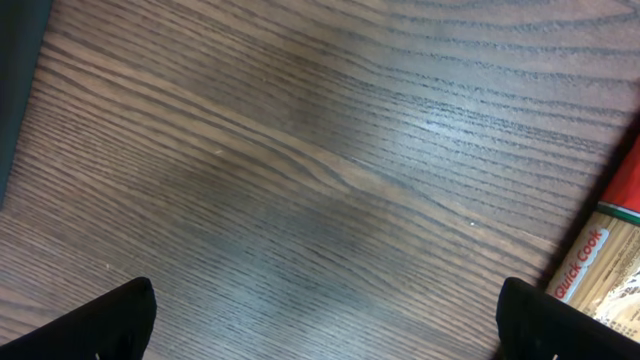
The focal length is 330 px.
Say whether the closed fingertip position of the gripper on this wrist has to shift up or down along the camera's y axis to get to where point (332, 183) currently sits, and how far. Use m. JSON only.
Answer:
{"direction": "up", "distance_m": 0.032}

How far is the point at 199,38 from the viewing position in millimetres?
174

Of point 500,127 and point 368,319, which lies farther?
point 368,319

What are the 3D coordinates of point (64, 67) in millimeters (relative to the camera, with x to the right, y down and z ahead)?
(-145, -64, 182)

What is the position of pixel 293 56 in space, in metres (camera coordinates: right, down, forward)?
(-0.015, -0.066, 0.172)

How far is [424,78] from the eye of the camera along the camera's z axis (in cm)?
16.9

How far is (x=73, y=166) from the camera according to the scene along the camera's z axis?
0.190 meters

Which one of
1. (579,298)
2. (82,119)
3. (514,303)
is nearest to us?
(514,303)

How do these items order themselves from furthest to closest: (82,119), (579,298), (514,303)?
1. (82,119)
2. (579,298)
3. (514,303)

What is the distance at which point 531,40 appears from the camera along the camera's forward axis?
0.163 m

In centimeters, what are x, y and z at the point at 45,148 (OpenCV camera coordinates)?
(-16.3, -1.9, 19.0)

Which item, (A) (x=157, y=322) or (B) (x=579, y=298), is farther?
(A) (x=157, y=322)

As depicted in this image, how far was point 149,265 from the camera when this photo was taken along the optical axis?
0.645 ft

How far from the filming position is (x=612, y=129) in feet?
0.545

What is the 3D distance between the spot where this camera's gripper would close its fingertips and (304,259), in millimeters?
95

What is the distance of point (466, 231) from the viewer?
179 mm

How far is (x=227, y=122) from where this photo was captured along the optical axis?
7.08 inches

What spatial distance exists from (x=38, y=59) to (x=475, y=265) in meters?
0.273

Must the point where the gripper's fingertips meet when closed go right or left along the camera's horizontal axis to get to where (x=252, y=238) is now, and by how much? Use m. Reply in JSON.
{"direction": "left", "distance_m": 0.039}

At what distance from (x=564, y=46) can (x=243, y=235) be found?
0.197m

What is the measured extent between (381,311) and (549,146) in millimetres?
129

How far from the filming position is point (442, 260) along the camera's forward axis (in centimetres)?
18.3

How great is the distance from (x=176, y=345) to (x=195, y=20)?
0.638 feet

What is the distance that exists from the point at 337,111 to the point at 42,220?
19.1 centimetres

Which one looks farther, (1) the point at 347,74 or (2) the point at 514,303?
(1) the point at 347,74

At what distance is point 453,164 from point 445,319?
0.091 m

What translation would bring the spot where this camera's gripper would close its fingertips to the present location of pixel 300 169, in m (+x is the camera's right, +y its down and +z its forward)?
(-0.011, -0.040, 0.086)
